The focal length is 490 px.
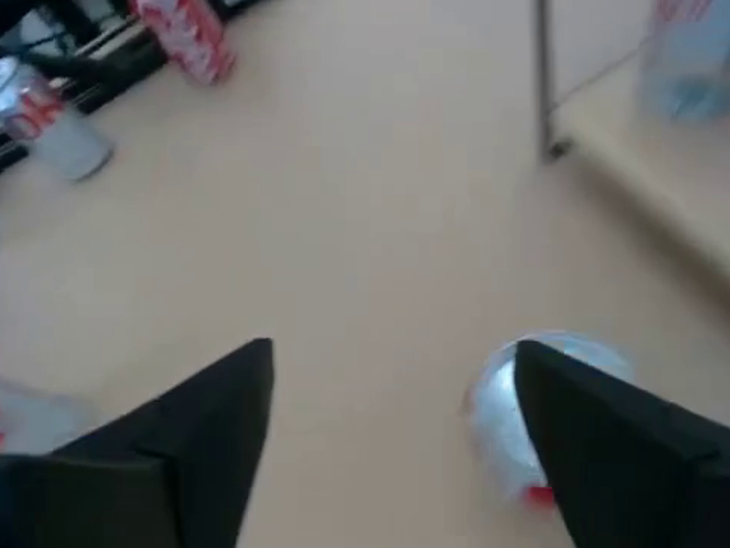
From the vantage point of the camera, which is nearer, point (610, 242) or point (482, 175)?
point (610, 242)

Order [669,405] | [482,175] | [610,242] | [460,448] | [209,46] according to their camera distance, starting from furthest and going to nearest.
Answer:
[209,46], [482,175], [610,242], [460,448], [669,405]

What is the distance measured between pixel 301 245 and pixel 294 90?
200mm

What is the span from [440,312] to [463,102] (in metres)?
0.202

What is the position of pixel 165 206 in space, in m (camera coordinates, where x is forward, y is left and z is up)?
(0.485, 0.199, 0.067)

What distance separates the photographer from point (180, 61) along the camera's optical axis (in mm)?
531

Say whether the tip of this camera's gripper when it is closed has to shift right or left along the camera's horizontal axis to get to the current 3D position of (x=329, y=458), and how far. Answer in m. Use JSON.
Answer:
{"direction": "left", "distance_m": 0.030}

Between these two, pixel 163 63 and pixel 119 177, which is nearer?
pixel 119 177

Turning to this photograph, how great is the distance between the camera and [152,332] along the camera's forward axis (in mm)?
408

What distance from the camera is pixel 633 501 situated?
70 mm

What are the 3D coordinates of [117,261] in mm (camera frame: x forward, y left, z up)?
(466, 238, 12)

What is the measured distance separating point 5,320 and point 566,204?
0.523 meters

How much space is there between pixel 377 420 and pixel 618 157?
222mm

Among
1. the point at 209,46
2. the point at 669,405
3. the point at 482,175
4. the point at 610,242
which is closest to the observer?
the point at 669,405

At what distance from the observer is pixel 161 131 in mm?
550

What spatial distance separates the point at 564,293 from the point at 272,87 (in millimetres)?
373

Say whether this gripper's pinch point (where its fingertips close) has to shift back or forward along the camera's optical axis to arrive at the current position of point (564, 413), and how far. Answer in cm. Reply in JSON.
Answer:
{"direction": "back", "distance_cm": 2.3}

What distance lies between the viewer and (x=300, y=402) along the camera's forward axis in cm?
33.8

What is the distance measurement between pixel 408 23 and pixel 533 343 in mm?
493

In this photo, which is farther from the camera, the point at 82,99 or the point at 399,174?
the point at 82,99

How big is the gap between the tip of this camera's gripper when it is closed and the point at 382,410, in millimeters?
220

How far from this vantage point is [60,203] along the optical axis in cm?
54.3

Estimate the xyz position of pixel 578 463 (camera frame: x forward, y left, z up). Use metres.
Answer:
(0.082, -0.036, -0.032)

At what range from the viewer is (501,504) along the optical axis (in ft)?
0.889

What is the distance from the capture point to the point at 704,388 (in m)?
0.271

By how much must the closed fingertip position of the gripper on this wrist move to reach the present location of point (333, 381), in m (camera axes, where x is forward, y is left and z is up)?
(0.229, 0.029, -0.055)

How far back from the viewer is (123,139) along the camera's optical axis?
1.860 ft
